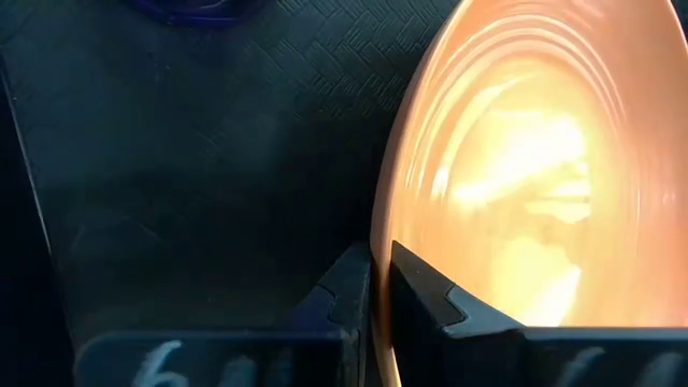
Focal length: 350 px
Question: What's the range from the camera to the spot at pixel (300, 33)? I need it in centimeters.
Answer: I'd estimate 11.8cm.

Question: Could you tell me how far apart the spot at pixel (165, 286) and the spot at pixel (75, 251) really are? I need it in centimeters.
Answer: Roughly 2.5cm in a straight line.

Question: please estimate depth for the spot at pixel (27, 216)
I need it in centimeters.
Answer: The camera is 8.8cm from the spot at pixel (27, 216).

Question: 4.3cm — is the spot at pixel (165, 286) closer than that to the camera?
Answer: no

